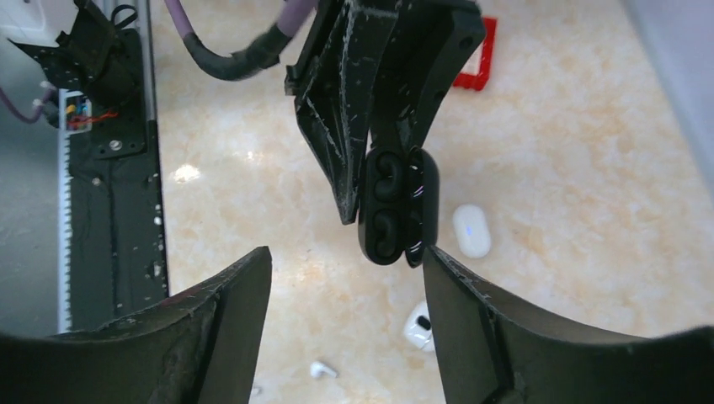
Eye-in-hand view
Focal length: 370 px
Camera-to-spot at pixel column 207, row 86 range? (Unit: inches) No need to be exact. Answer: 20
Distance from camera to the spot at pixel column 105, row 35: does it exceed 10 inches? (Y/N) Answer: Y
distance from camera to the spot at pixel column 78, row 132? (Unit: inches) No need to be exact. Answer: 19
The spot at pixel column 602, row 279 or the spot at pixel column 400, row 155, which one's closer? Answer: spot at pixel column 400, row 155
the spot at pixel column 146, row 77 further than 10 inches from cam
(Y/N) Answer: Y
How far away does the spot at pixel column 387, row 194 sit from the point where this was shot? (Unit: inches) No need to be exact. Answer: 8
